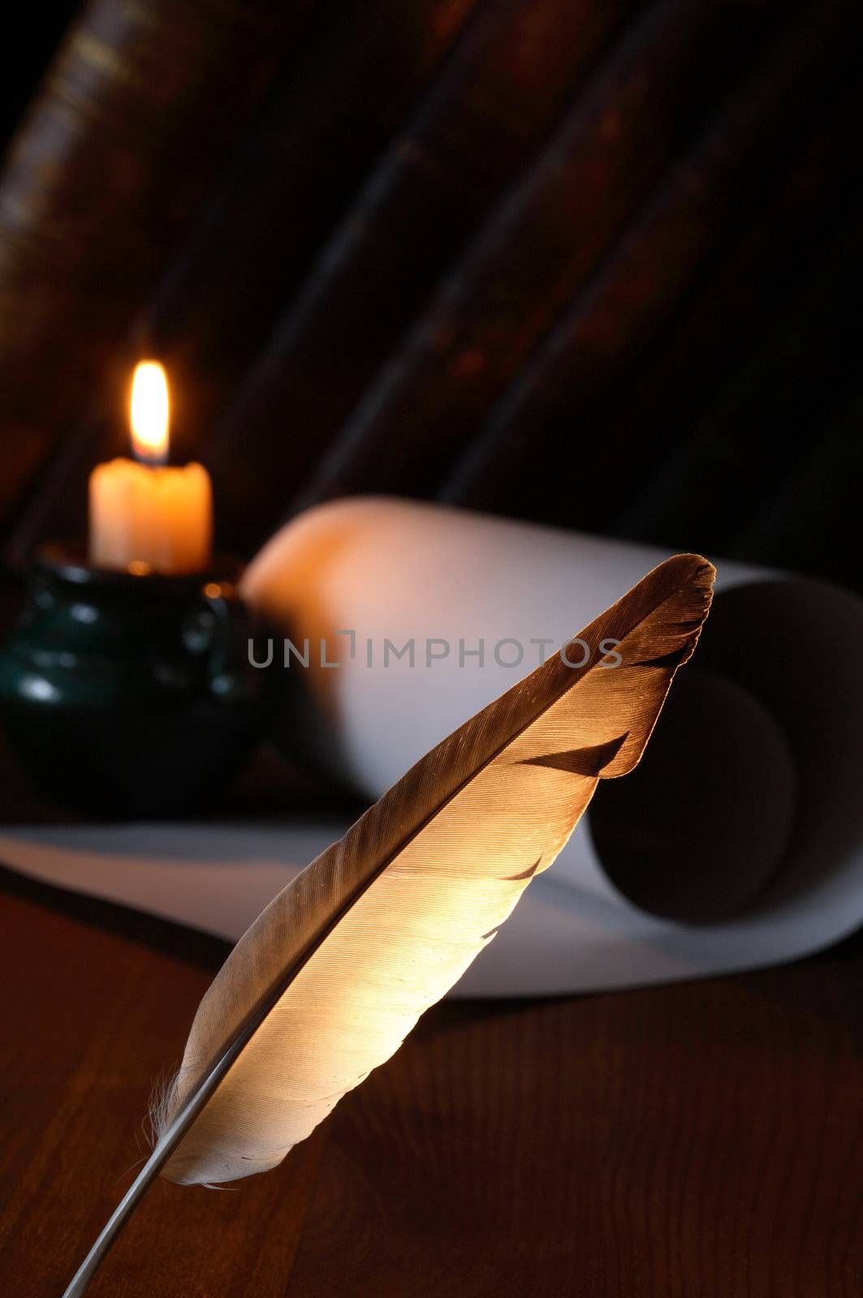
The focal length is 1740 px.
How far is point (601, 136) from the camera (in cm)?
42.2
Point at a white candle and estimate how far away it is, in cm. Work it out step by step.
Pixel: (149, 496)
Opposite edges: (147, 361), (155, 571)
Size in the image = √((155 − 147)² + (571 − 361)²) = 210 px
Actual size ≈ 4.0 cm
Distance = focal length × actual size ÷ size in the image = 1740 × 4.0 ÷ 210 = 33.1 cm
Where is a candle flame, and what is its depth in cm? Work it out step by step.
Pixel: (149, 412)
Opposite edges: (148, 361), (151, 464)
Size in the image = √((151 − 148)² + (464 − 361)²) = 103 px
Actual size ≈ 2.0 cm
Distance = focal length × actual size ÷ size in the image = 1740 × 2.0 ÷ 103 = 33.8 cm
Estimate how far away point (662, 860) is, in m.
0.313
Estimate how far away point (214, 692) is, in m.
0.331
